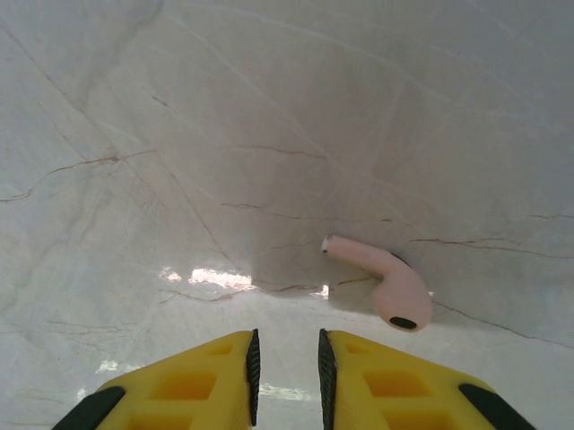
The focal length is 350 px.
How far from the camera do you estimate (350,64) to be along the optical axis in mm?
83

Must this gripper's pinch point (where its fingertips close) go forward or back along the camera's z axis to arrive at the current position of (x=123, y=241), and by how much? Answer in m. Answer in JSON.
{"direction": "forward", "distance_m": 0.021}

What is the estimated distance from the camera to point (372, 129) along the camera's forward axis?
0.087m

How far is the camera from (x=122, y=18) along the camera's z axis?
0.090m

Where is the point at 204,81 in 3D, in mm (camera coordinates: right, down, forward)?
(-20, -35, 91)

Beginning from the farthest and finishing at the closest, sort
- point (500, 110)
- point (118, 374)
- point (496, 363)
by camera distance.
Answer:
point (118, 374), point (496, 363), point (500, 110)

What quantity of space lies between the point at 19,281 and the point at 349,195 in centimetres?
12.4

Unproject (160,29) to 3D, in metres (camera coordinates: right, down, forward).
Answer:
(-0.031, -0.048, 0.089)

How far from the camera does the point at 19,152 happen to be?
11.0cm

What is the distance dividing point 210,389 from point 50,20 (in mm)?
103

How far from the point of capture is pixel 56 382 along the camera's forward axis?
0.144 metres

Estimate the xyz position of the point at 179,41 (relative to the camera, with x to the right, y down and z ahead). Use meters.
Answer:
(-0.026, -0.045, 0.089)

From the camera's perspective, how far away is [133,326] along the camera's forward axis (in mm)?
125

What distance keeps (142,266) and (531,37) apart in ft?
0.394

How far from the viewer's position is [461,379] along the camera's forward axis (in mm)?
64

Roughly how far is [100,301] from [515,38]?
142 millimetres

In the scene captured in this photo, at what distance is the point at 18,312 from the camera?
0.135 m

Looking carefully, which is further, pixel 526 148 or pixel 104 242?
pixel 104 242

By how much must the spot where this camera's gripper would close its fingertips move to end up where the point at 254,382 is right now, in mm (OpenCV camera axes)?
(-8, 6, -7)

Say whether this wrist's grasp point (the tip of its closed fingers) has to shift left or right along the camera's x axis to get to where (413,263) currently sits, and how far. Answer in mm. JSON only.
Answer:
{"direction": "right", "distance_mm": 34}

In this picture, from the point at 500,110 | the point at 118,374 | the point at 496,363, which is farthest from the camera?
the point at 118,374

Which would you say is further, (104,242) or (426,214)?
(104,242)

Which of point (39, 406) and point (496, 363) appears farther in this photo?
point (39, 406)

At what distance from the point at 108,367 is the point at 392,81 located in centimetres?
13.9

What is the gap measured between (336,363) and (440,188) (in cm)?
5.0

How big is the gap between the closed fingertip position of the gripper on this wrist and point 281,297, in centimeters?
1.8

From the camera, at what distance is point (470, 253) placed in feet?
0.301
